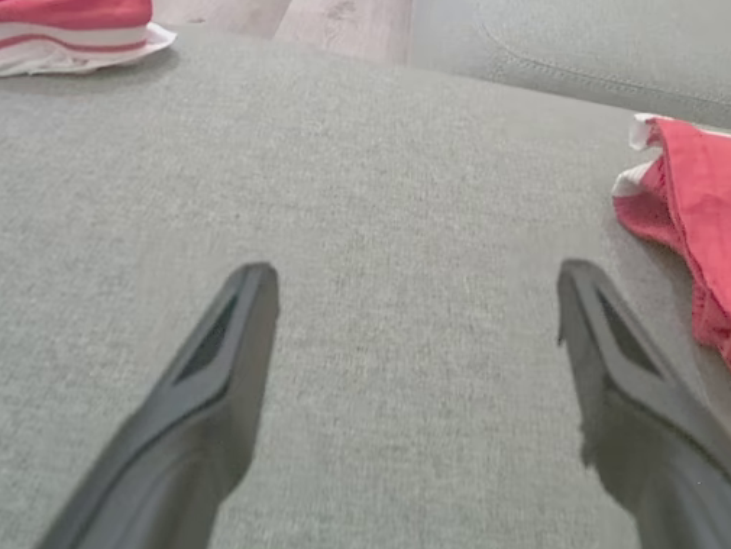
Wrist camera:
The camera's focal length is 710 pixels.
Prompt: Is the surface at (99, 416) further back in the scene than the surface at (304, 294)? (Y/N)
Response: N

Prompt: how far the surface at (368, 135) from the surface at (96, 203)
(Unit: inches)
Response: 5.1

Prompt: Distance of the surface at (340, 426) from the lens (inches)?
Response: 8.1

Prompt: What is the depth value of the surface at (96, 203) (inches)?
Response: 10.4

